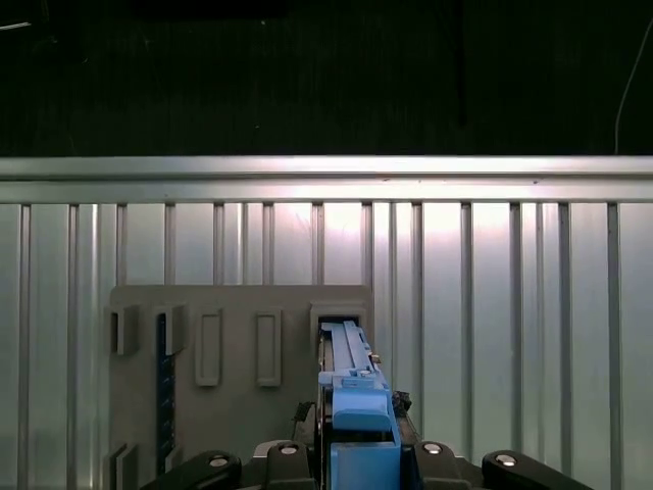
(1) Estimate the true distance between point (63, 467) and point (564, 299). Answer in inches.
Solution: About 16.7 in.
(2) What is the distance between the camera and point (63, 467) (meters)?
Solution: About 0.320 m.
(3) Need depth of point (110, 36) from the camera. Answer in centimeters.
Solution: About 113.7 cm.
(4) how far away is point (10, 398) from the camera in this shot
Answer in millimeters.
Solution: About 321 mm.
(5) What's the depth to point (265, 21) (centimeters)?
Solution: About 113.8 cm.
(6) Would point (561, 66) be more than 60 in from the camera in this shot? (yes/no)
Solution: No.
